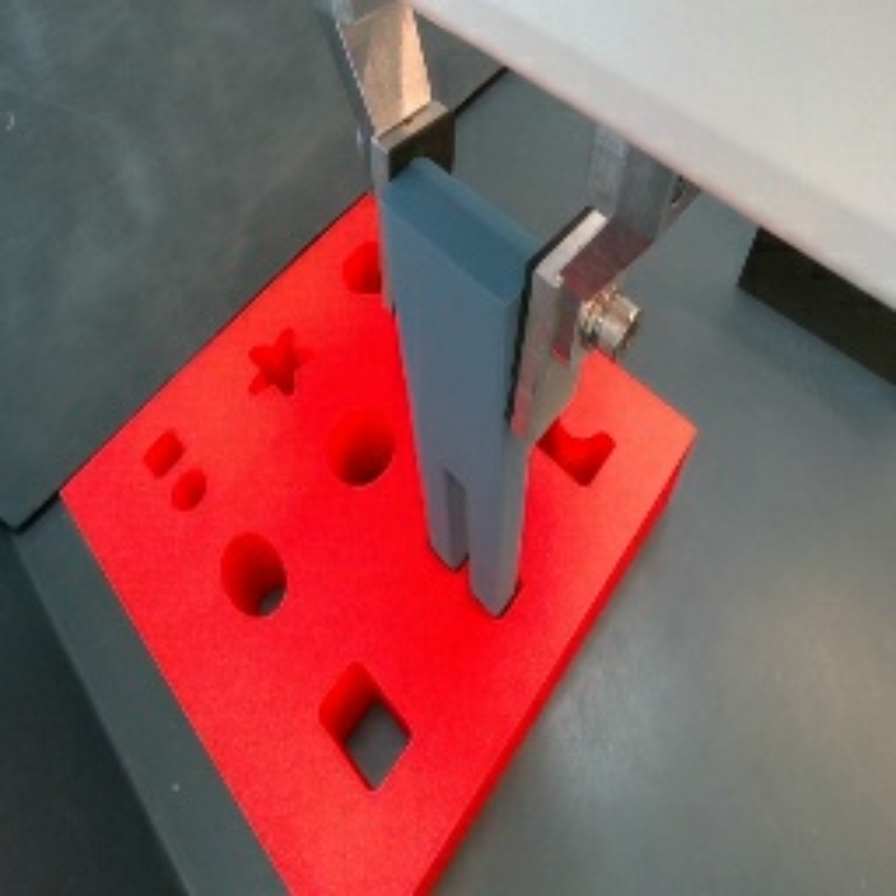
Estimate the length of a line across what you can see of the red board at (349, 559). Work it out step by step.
Physical size: about 23.5 cm
Edge pixels: (138, 417), (548, 692)
Size in the image = sqrt((548 - 138)^2 + (692 - 417)^2) = 494 px
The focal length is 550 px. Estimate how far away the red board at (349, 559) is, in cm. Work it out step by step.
Distance from the camera = focal length * physical size / size in the image = 550 * 23.5 / 494 = 26.2 cm
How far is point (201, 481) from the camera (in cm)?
28.2
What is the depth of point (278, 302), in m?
0.321
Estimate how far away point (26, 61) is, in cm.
31.4
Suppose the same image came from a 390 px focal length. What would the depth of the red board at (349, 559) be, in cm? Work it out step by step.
Distance from the camera = focal length * physical size / size in the image = 390 * 23.5 / 494 = 18.6 cm
